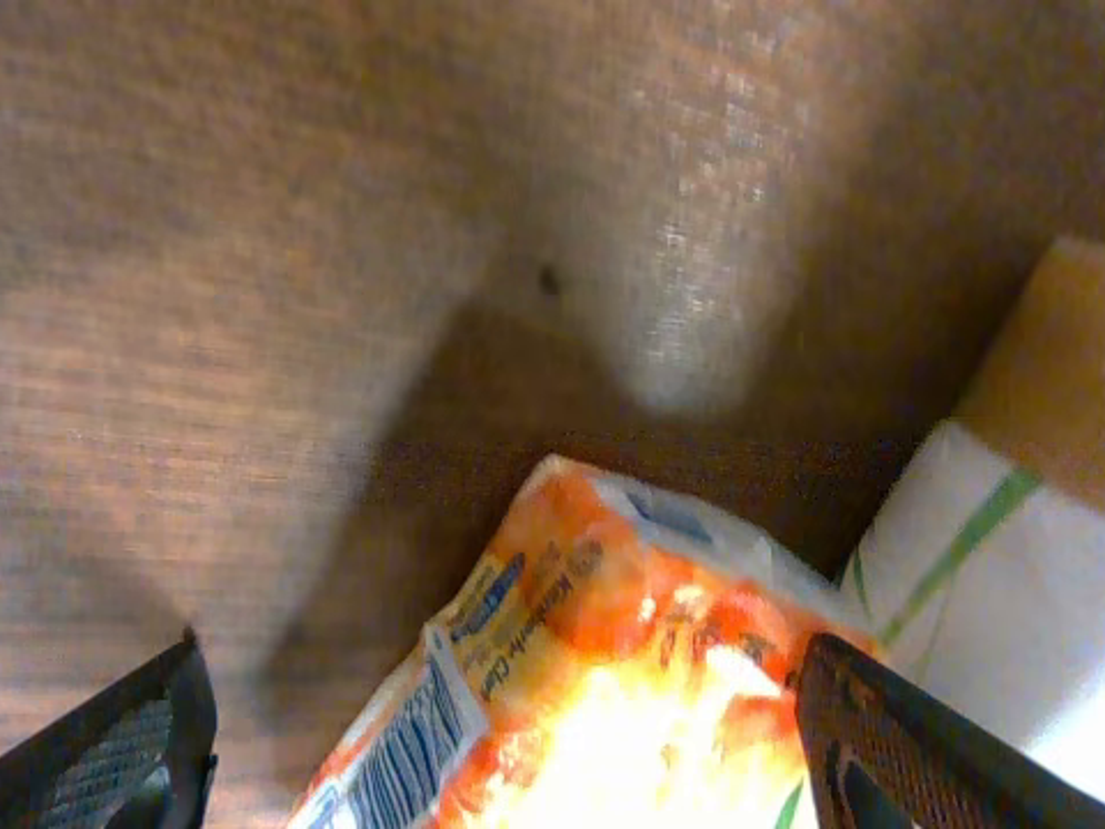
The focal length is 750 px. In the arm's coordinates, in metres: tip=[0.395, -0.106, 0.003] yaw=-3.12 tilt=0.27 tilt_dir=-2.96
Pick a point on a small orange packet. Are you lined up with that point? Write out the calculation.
Small orange packet: at (583, 703)
Where the gripper would land: (503, 680)
Offset right in the picture ≈ 0.005 m
Offset up in the picture ≈ 0.009 m (measured parallel to the ground, though from here the point appears below the landing spot)
Picture right, in the arm's axes = (cos(yaw), sin(yaw)) = (cos(-3.12), sin(-3.12)) = (-1.000, -0.022)
Picture up, in the arm's axes = (-sin(yaw), cos(yaw)) = (0.022, -1.000)
Move = offset right × picture right + offset up × picture up = 0.005 × (-1.000, -0.022) + 0.009 × (0.022, -1.000) = (-0.005, -0.009) m
New position = tip + move = (0.395, -0.106) + (-0.005, -0.009) = (0.390, -0.115) m
Distance to move = √((-0.005)² + (-0.009)²) = 0.010 m
Lined up (within 0.02 m)? 0.010 < 0.02, so yes
